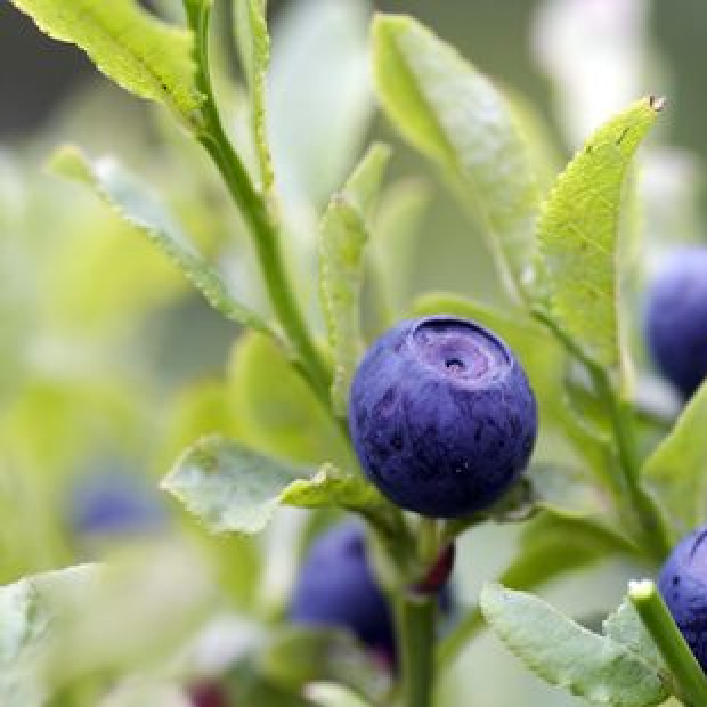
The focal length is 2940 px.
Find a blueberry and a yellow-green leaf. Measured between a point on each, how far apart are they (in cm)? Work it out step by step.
Blueberry: at (441, 416), depth ≈ 12.8 cm
Yellow-green leaf: at (461, 133), depth ≈ 14.3 cm
Gap across the image ≈ 1.4 cm
Depth gap = 14.3 - 12.8 = 1.5 cm
Total distance = sqrt(gap across the image^2 + depth gap^2) = sqrt(1.4^2 + 1.5^2) = 2.1 cm
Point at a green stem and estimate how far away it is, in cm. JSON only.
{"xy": [692, 680], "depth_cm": 12.5}
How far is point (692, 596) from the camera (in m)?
0.129
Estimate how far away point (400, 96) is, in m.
0.144
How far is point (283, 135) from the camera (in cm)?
17.6
